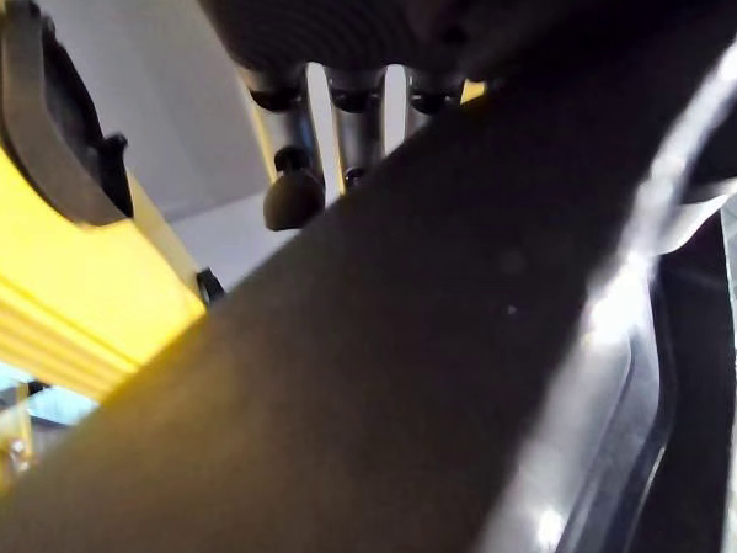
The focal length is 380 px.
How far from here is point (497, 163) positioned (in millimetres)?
54

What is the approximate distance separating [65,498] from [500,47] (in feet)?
0.339

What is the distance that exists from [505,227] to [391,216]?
1.6 centimetres

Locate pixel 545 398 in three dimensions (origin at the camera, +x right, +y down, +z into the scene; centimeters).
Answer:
(2.1, 1.4, 4.4)

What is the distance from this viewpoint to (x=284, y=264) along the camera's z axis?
0.062m

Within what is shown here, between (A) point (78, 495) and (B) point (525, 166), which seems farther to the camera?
(A) point (78, 495)

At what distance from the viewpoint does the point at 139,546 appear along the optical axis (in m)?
0.051

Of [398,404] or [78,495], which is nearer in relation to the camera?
[398,404]

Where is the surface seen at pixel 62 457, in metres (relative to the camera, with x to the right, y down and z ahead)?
(-0.053, 0.031, 0.065)

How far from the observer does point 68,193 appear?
30.4cm

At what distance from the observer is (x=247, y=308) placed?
0.061 m

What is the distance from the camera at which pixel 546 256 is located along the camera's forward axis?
0.049 metres

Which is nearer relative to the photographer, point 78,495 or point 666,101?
point 666,101

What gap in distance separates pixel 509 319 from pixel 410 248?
0.017m

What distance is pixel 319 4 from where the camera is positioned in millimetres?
46

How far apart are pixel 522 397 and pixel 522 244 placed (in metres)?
0.020

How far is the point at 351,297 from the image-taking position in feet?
0.180

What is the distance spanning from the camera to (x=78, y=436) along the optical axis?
0.065 m

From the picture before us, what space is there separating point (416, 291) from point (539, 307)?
0.016m

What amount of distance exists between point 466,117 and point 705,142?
0.036 meters

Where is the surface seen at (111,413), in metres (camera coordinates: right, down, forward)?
(-0.043, 0.023, 0.064)
